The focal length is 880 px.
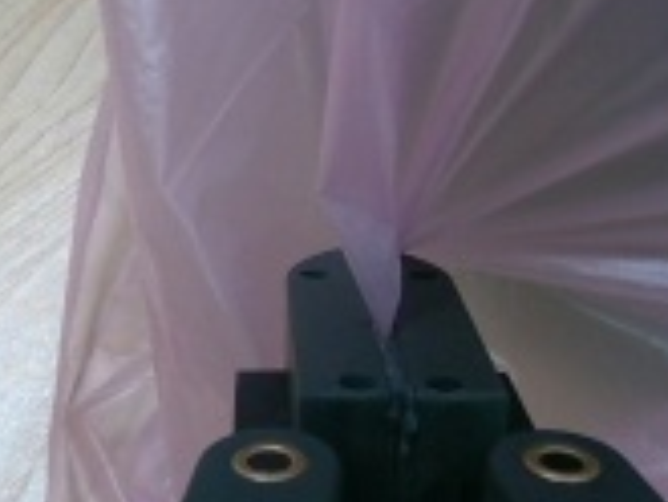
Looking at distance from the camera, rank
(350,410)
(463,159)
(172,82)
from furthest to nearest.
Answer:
1. (172,82)
2. (463,159)
3. (350,410)

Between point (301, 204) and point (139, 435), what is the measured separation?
5.5 cm

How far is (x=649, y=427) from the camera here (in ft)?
0.53

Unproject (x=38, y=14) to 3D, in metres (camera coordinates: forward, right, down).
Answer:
(0.205, -0.069, -0.055)

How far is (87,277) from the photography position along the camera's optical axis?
169 mm

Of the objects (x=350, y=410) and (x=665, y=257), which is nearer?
(x=350, y=410)

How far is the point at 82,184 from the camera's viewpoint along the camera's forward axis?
0.593 feet

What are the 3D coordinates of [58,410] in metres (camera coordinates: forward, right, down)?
(0.155, -0.050, 0.029)

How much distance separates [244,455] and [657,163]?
0.12 meters

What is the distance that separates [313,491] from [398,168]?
0.257ft

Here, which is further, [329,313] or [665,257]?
[665,257]

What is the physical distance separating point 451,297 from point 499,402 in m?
0.03

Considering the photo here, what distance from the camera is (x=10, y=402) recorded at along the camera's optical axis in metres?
0.15

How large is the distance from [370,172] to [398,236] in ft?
0.04

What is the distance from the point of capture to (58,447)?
151 mm

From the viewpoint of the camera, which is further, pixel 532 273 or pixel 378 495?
pixel 532 273

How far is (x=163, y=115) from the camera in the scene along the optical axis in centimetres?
18.1

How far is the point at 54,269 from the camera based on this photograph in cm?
17.0

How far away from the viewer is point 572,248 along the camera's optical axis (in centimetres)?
16.6

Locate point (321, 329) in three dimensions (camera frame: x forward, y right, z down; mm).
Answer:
(98, -1, 9)

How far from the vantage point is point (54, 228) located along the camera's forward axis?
0.573 feet

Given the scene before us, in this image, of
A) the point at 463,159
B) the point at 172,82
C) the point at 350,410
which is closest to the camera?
the point at 350,410

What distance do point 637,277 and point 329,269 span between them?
2.72 inches
